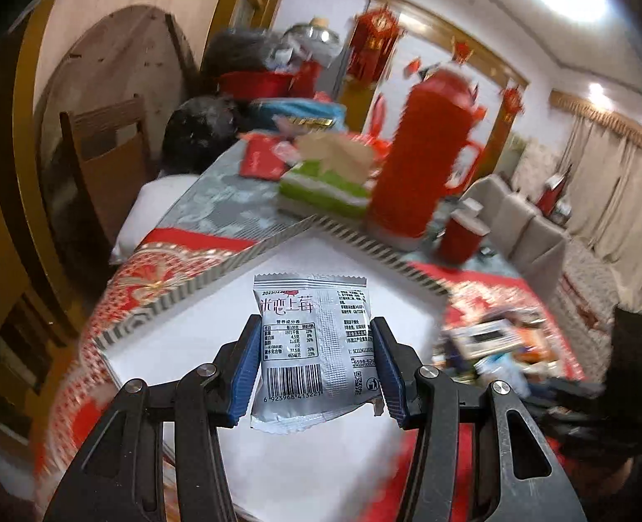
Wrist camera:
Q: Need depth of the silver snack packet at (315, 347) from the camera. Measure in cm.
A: 10.6 centimeters.
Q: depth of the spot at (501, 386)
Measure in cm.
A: 6.4 centimeters.
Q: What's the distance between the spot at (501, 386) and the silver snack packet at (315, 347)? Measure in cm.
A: 7.8 centimeters.
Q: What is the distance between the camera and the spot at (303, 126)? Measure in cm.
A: 85.5 centimeters.
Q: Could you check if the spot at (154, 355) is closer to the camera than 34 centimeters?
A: Yes.
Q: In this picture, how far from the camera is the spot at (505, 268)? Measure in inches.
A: 22.4 inches.
